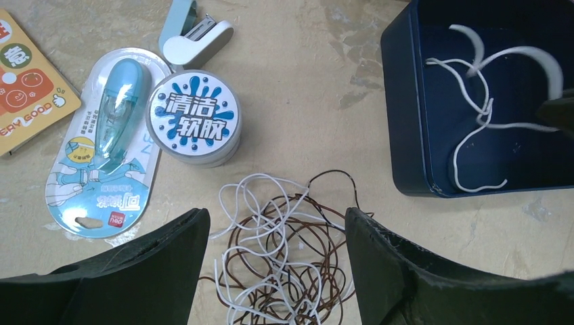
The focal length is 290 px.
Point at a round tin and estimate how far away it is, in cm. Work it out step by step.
Pixel: (192, 115)
Opposite edges: (148, 108), (240, 125)
Size in the image = √((240 − 148)² + (125 − 108)²) = 94 px
Physical size ≈ 6.2 cm
Distance from the camera = focal length × physical size / size in the image = 290 × 6.2 / 94 = 19.1 cm
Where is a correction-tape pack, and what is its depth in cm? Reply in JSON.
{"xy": [102, 149], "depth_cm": 23.4}
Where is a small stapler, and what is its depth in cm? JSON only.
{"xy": [192, 34], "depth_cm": 25.2}
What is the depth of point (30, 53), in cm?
23.9
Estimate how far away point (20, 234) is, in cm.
23.5
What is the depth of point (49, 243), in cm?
23.8
